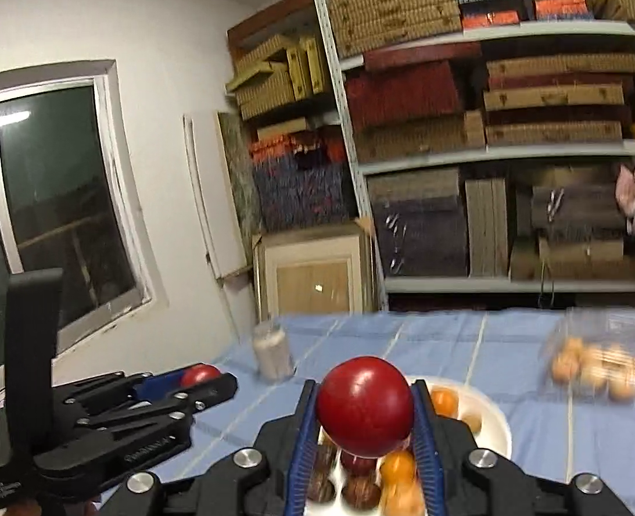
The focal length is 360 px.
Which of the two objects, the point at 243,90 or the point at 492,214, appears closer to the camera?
the point at 492,214

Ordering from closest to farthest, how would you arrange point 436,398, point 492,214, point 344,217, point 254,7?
point 436,398
point 492,214
point 344,217
point 254,7

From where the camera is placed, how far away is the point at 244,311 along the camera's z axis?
1.825 meters

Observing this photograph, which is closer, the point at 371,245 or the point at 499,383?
the point at 499,383

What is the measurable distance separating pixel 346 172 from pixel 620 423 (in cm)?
145.5

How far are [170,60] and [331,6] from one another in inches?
31.89

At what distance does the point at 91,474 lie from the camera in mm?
108

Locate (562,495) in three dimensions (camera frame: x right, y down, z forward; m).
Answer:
(0.055, 0.054, 0.054)

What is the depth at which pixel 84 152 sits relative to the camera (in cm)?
126.8

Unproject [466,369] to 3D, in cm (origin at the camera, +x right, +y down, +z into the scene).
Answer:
(22.9, 17.0, 49.7)

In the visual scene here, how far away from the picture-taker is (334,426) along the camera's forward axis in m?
0.099

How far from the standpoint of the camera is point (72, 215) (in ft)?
4.138

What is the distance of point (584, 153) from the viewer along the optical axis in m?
0.977

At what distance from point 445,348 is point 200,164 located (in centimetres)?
145.5

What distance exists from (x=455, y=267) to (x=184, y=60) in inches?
65.44

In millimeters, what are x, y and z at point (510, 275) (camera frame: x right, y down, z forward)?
(760, 55, 1268)

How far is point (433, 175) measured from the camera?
1348 mm

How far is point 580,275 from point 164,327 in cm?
172.4

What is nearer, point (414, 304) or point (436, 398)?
point (436, 398)

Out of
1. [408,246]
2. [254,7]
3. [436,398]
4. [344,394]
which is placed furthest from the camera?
[254,7]

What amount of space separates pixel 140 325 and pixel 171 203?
557mm

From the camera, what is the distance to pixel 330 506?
30.5 cm

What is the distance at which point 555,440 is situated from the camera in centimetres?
30.2
